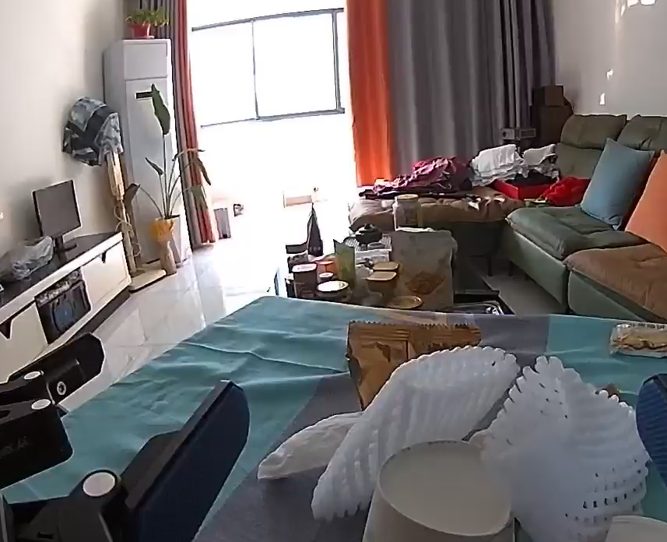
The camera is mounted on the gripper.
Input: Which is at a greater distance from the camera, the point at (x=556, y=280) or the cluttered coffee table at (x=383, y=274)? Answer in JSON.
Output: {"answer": "point at (x=556, y=280)"}
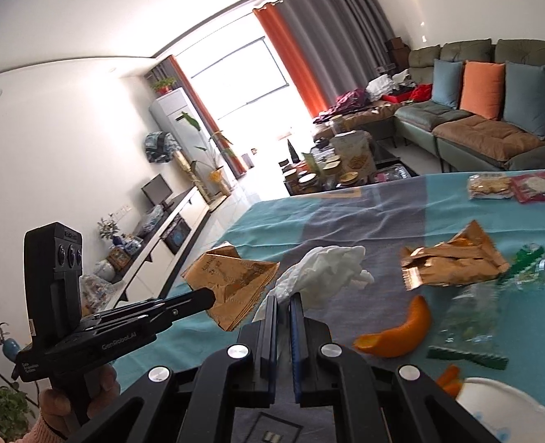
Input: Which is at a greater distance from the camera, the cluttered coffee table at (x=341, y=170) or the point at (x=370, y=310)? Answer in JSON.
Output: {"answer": "cluttered coffee table at (x=341, y=170)"}
